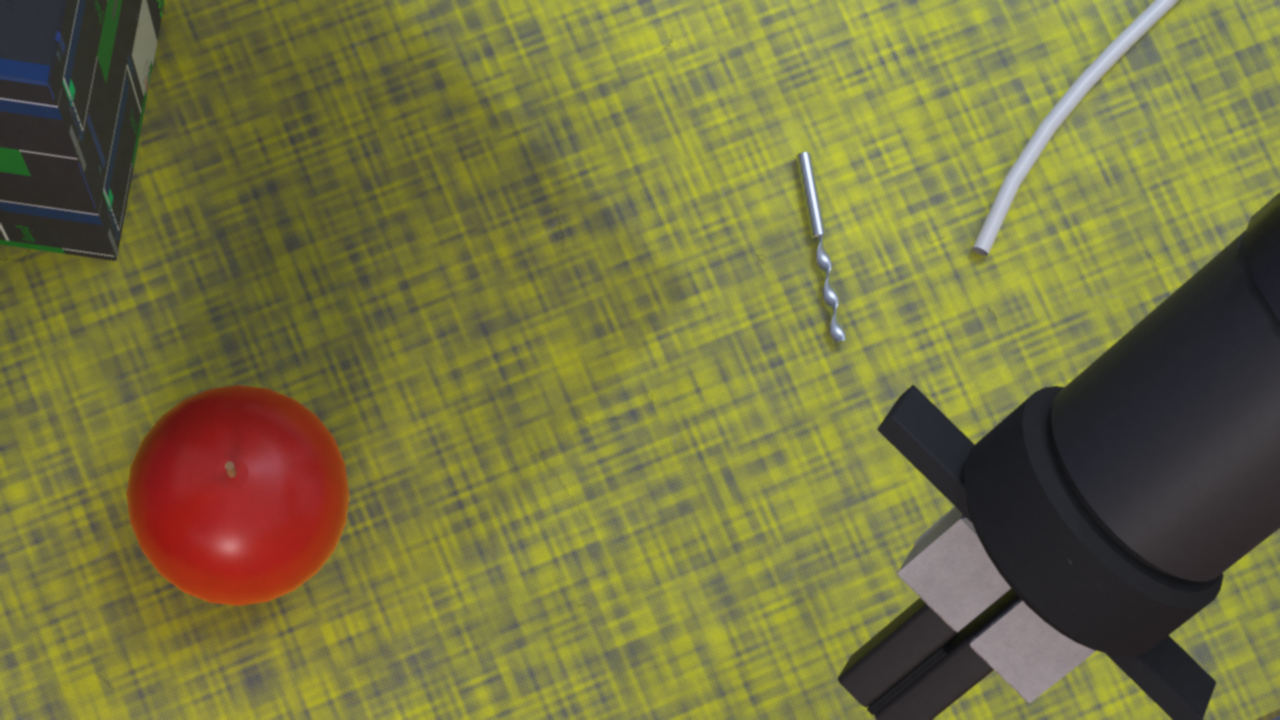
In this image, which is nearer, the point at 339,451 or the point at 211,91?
the point at 339,451

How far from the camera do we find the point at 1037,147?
35.51 inches

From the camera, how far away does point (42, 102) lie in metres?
0.73

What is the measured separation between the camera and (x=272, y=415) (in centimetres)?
81.1

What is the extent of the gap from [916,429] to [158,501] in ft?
0.82

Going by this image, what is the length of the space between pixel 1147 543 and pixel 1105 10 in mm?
336

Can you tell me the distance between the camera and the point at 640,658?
855mm

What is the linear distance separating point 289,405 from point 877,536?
19.0cm

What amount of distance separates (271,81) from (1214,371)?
0.39m

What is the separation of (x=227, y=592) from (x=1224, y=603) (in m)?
0.31

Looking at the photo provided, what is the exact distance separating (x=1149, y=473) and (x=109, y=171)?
0.36 meters

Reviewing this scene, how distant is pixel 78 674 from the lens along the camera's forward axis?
0.84 metres

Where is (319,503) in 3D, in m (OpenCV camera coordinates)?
(-0.094, 0.042, 0.809)

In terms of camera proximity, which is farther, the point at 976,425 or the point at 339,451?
the point at 976,425

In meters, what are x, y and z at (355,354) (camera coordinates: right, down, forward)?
(-0.090, -0.002, 0.873)

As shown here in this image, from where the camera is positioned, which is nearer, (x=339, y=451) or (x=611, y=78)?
(x=339, y=451)

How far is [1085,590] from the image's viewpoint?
2.078ft

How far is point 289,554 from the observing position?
0.81m

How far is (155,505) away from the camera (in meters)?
0.80

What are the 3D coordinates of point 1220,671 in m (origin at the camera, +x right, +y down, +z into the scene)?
(0.182, 0.098, 0.868)

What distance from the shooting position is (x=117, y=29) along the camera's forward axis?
2.668 ft
